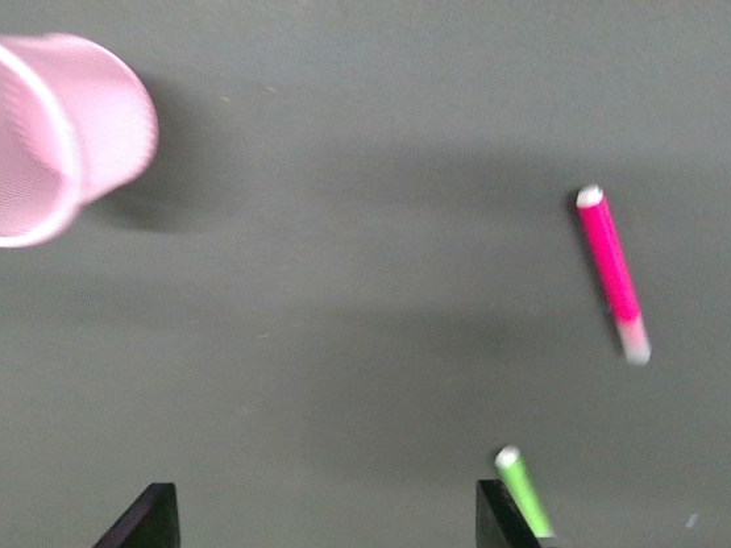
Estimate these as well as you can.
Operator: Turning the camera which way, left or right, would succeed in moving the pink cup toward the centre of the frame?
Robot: left
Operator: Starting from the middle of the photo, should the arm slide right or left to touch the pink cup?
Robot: left
